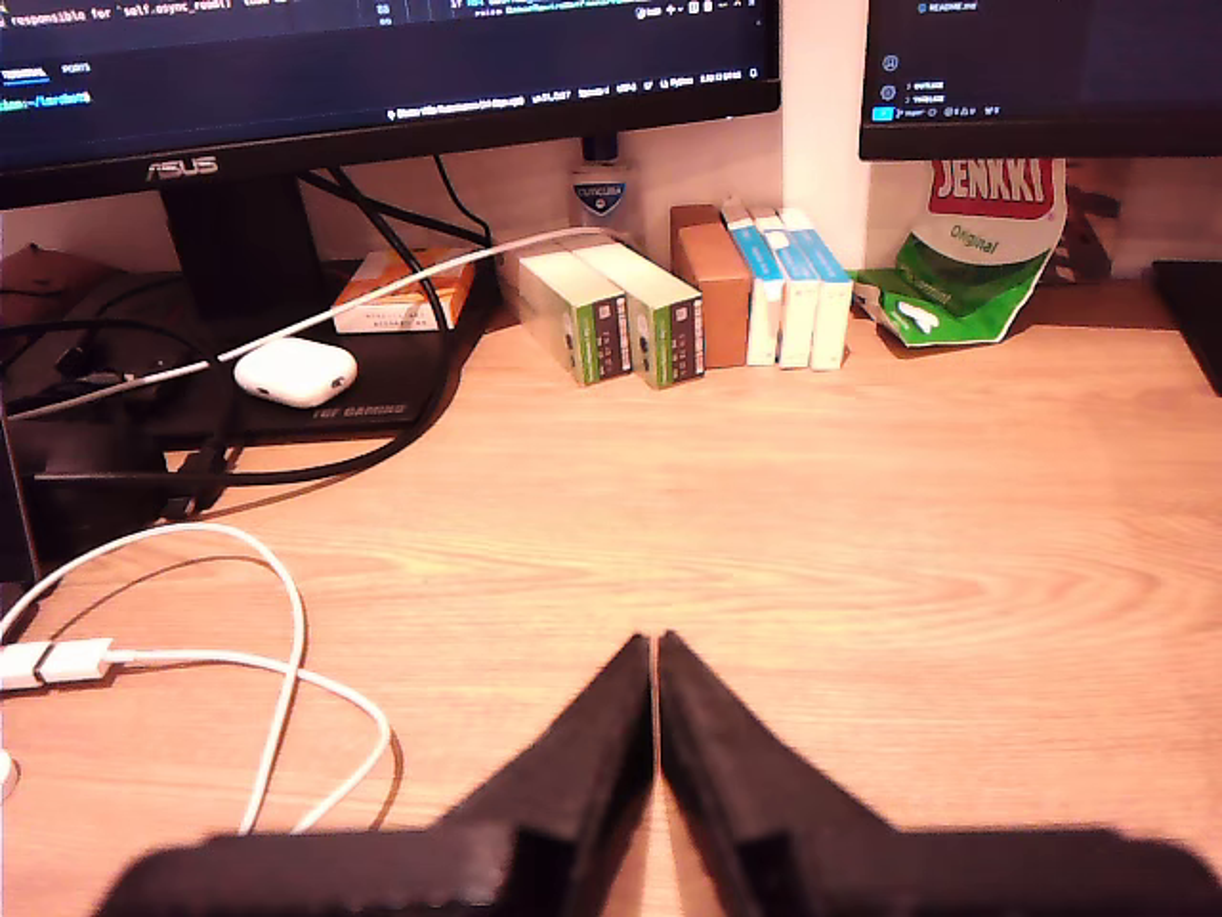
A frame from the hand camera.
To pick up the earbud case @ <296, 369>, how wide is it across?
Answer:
Approximately 0.064 meters
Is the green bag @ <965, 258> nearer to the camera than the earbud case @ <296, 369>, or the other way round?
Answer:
The earbud case
